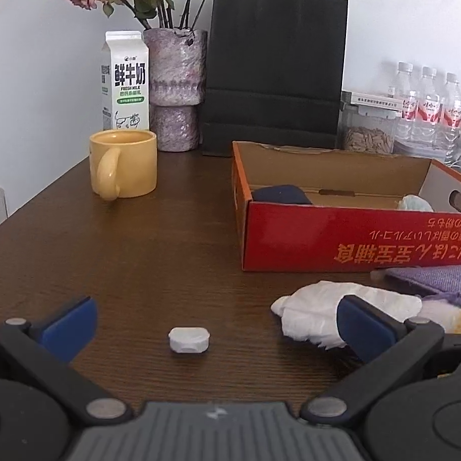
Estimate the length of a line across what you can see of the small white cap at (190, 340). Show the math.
Actual size: about 2.8 cm
Endpoints: (168, 340), (209, 340)
Size in the image = 209 - 168 = 41 px
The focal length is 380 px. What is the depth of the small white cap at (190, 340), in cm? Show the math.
Depth = focal length * actual size / size in the image = 380 * 2.8 / 41 = 26.0 cm
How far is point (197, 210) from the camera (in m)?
0.478
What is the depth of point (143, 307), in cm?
29.2
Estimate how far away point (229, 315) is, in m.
0.290
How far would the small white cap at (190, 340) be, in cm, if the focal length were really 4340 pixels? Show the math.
Depth = focal length * actual size / size in the image = 4340 * 2.8 / 41 = 296.4 cm
